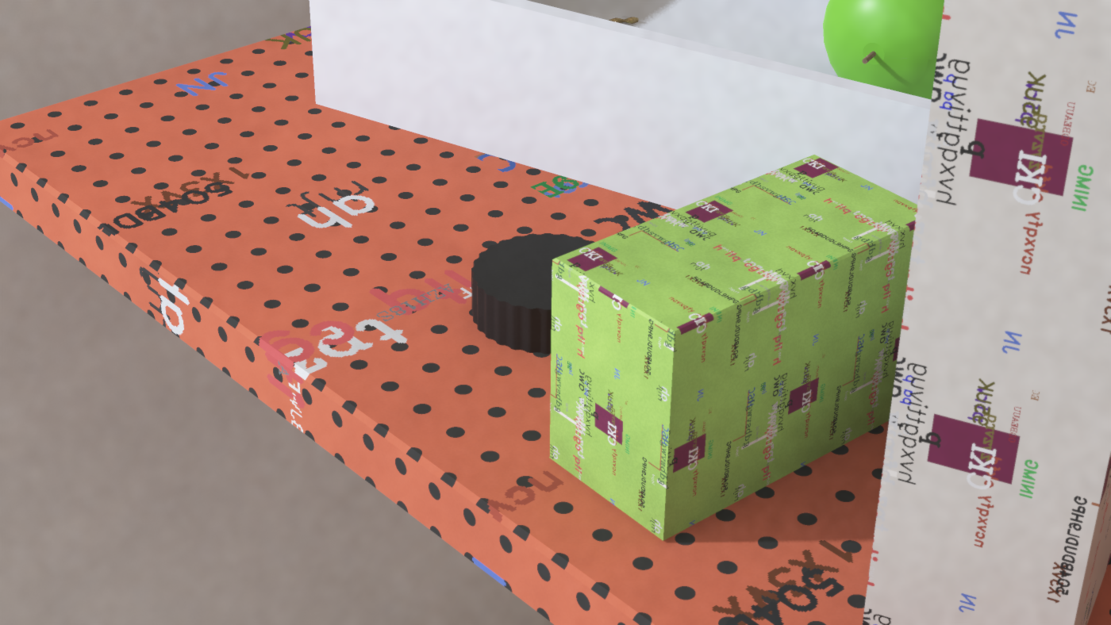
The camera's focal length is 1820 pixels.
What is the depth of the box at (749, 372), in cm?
62.4
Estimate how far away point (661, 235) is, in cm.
60.2
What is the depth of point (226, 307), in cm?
71.4
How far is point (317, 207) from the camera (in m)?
0.785
